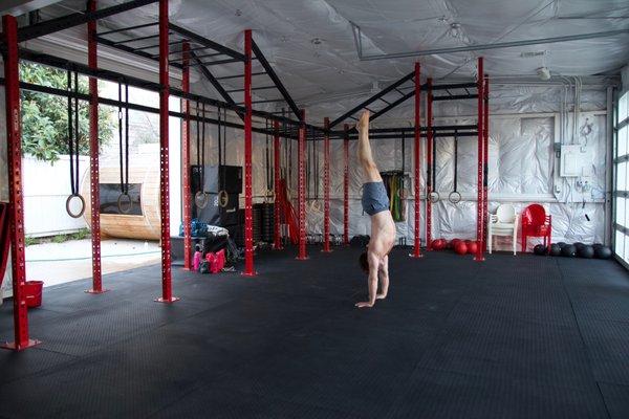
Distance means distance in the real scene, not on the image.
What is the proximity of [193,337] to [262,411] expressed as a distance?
1.46 m

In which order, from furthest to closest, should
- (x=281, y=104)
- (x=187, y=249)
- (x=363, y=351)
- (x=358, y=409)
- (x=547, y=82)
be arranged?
(x=281, y=104) → (x=547, y=82) → (x=187, y=249) → (x=363, y=351) → (x=358, y=409)

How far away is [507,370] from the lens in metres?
3.21

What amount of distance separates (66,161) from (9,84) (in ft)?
29.4

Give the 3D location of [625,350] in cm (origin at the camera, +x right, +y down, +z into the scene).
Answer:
(229, 104, 358)

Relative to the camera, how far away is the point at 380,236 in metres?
4.67

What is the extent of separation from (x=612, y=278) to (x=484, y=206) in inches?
101

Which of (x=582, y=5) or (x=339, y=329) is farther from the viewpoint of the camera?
(x=582, y=5)

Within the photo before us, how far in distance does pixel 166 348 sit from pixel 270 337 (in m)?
0.80

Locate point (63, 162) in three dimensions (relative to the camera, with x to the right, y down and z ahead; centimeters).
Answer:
(-600, -111, 1159)

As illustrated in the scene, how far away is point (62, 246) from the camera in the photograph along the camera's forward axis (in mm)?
10133

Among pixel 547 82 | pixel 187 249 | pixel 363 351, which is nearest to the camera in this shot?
pixel 363 351

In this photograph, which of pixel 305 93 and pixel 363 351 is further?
pixel 305 93

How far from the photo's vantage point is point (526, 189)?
29.4 feet

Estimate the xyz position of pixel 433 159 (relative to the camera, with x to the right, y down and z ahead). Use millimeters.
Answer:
(2137, -894, 8719)

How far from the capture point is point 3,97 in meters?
5.14

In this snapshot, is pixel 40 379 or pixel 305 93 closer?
pixel 40 379

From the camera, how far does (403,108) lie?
32.6 ft

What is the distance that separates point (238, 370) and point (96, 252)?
10.0ft

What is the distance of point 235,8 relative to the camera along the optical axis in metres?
5.52

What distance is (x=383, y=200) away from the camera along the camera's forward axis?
4777 millimetres

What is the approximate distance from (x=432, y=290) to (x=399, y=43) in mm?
3460

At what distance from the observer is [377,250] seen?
4684mm
